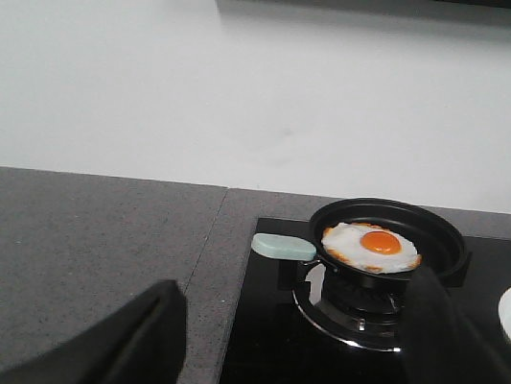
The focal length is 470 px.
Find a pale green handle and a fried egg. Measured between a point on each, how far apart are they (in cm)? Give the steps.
Pale green handle: at (270, 245), depth ≈ 40.1 cm
Fried egg: at (368, 247), depth ≈ 49.3 cm
Offset across the image ≈ 9.6 cm
Depth offset = 49.3 - 40.1 = 9.2 cm
Straight-line distance = √(offset across the image² + depth offset²) = √(9.6² + 9.2²) = 13.3 cm
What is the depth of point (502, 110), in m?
0.71
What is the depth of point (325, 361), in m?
0.44
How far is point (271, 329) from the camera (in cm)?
47.6
